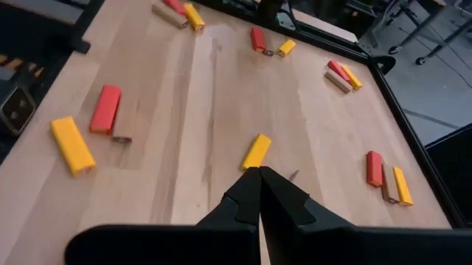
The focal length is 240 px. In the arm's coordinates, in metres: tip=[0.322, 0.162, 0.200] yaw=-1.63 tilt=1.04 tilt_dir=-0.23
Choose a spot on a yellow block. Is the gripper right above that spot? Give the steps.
Yellow block: pixel (77, 155)
Going straight down, the gripper lands at: (195, 257)
Gap right in the picture ≈ -0.150 m
Gap up in the picture ≈ 0.090 m
Picture right, in the arm's axes = (cos(yaw), sin(yaw)) = (cos(-1.63), sin(-1.63)) = (-0.059, -0.998)
Picture up, in the arm's axes = (-sin(yaw), cos(yaw)) = (0.998, -0.059)
Move = gap right × picture right + gap up × picture up = -0.150 × (-0.059, -0.998) + 0.090 × (0.998, -0.059) = (0.099, 0.144) m
Target = tip + move = (0.322, 0.162) + (0.099, 0.144) = (0.421, 0.306) m
Distance to move = √(0.099² + 0.144²) = 0.175 m
Lined up (within 0.02 m)? 0.175 ≥ 0.02, so no
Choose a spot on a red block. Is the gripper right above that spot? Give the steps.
Red block: pixel (108, 100)
Going straight down, the gripper lands at: (195, 257)
Gap right in the picture ≈ -0.144 m
Gap up in the picture ≈ 0.181 m
Picture right, in the arm's axes = (cos(yaw), sin(yaw)) = (cos(-1.63), sin(-1.63)) = (-0.059, -0.998)
Picture up, in the arm's axes = (-sin(yaw), cos(yaw)) = (0.998, -0.059)
Move = gap right × picture right + gap up × picture up = -0.144 × (-0.059, -0.998) + 0.181 × (0.998, -0.059) = (0.189, 0.133) m
Target = tip + move = (0.322, 0.162) + (0.189, 0.133) = (0.511, 0.295) m
Distance to move = √(0.189² + 0.133²) = 0.231 m
Lined up (within 0.02 m)? 0.231 ≥ 0.02, so no
